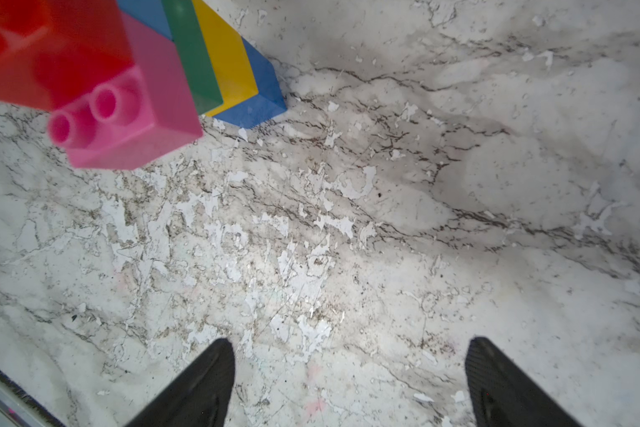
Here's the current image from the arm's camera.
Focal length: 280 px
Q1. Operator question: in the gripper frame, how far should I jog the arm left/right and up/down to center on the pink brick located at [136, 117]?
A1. Left: 5.1 centimeters; up: 7.4 centimeters.

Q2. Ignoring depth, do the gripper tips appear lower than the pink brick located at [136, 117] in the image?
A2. Yes.

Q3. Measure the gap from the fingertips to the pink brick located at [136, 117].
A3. 8.9 centimeters.

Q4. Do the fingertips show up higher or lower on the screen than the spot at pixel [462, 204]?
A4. Lower.

